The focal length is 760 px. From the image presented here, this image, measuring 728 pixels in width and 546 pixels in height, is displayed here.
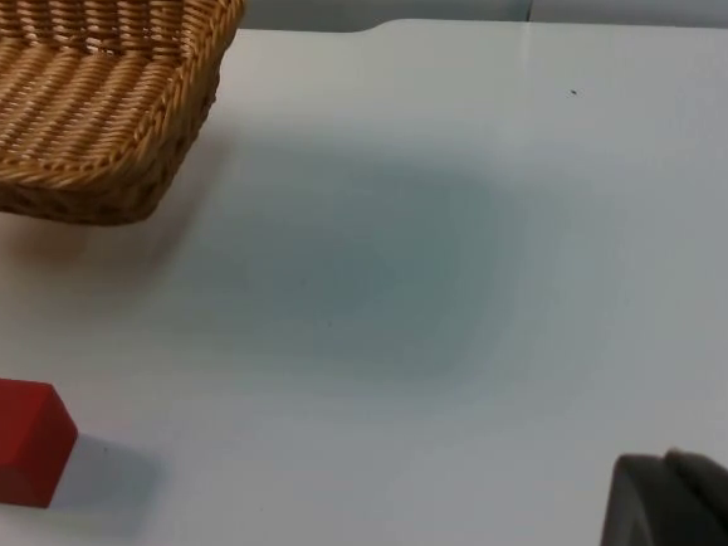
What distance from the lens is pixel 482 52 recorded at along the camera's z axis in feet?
2.384

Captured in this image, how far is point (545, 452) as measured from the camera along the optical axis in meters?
0.435

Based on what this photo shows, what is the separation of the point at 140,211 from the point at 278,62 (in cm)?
31.7

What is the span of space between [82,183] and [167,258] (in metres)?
0.141

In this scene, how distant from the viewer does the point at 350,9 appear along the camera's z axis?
802 millimetres

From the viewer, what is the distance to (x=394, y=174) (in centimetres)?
60.6

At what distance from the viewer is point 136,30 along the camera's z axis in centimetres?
56.9

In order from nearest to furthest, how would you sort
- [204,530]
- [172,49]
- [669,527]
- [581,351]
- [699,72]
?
[669,527] < [204,530] < [581,351] < [172,49] < [699,72]

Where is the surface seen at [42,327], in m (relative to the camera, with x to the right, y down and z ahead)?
(-0.209, 0.036, 0.502)

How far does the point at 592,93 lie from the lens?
677mm

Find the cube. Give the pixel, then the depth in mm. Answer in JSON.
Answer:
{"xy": [15, 442], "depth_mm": 385}

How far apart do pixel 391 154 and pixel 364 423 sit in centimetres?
25.5

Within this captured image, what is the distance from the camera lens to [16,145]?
0.522 meters

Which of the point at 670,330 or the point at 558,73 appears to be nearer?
the point at 670,330

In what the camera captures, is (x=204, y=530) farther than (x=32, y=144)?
No

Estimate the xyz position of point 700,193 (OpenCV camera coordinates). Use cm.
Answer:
(25.5, -6.0, 58.6)

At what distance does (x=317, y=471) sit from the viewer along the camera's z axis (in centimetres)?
42.8

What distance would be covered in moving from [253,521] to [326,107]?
379 mm
